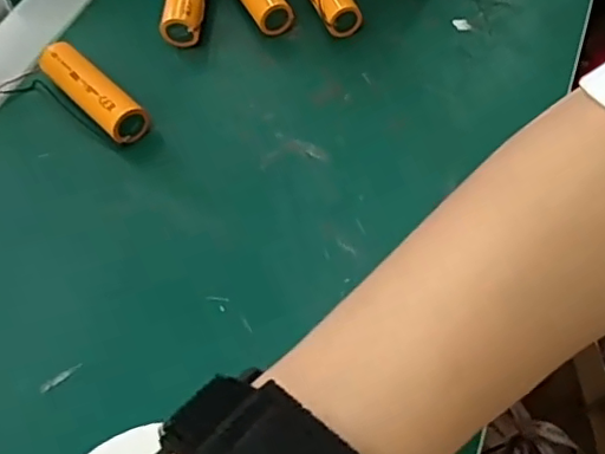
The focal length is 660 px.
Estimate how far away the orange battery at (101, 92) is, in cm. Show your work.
Edge pixels: (45, 48), (142, 137)
True size ≈ 7.2 cm
Size in pixels = √((142 − 45)² + (137 − 48)²) = 132 px
Distance from the camera = focal length × true size / size in pixels = 660 × 7.2 / 132 = 36.0 cm
